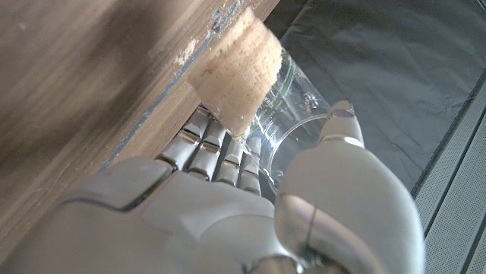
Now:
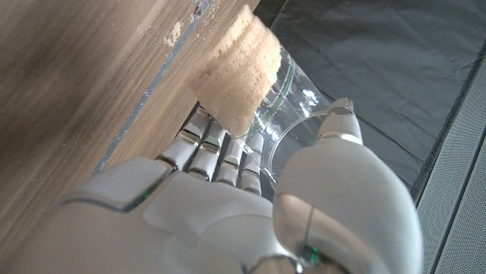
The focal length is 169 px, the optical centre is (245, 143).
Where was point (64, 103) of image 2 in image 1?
[46, 147]
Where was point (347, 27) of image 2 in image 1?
[356, 50]
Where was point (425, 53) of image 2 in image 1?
[424, 87]
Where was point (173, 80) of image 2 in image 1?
[177, 94]
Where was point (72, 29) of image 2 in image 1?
[66, 66]
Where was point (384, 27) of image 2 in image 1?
[390, 56]
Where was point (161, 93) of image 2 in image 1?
[162, 110]
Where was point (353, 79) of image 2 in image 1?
[355, 104]
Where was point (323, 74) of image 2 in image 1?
[327, 95]
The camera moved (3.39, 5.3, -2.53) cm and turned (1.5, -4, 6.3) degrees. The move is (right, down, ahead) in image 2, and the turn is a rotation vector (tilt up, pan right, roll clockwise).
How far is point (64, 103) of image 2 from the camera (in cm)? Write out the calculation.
In image 1: (46, 147)
Lens distortion: small
Corrected for the turn = (46, 147) rotated by (-1.5, 4, -6.3) degrees = (73, 171)
Shift in y = 171 - 103 = 68 px
Pixels from centre = 171 - 143 = 28 px
Depth = (focal length * move down - pixels from centre * move ahead) / shift = (169 * 5.3 - 28 * (-2.53)) / 68 = (895.7 - (-70.84)) / 68 = 966.54 / 68 = 14.2 cm
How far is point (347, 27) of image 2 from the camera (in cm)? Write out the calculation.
In image 1: (356, 50)
Lens distortion: small, but non-square pixels can throw off triangulation
Depth by eye: about 61.3 cm
